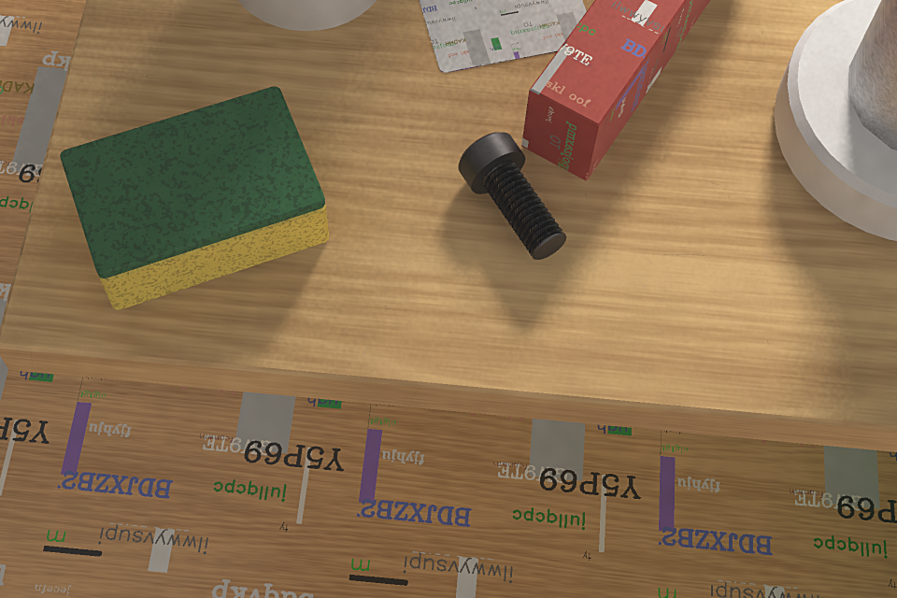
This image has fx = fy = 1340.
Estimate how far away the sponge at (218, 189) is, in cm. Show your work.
True span: about 10.8 cm
Opposite edges: (84, 232), (309, 160)
Span in the image = sqrt((309 - 84)^2 + (232 - 160)^2) = 236 px
Distance from the camera = focal length * true span / span in the image = 1340 * 10.8 / 236 = 61.3 cm
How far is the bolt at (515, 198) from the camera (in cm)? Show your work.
True span: about 6.6 cm
Opposite edges: (476, 140), (552, 254)
Span in the image = sqrt((552 - 476)^2 + (254 - 140)^2) = 137 px
Distance from the camera = focal length * true span / span in the image = 1340 * 6.6 / 137 = 64.6 cm
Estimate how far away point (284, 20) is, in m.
0.71
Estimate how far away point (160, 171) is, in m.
0.63
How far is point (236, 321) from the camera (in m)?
0.64
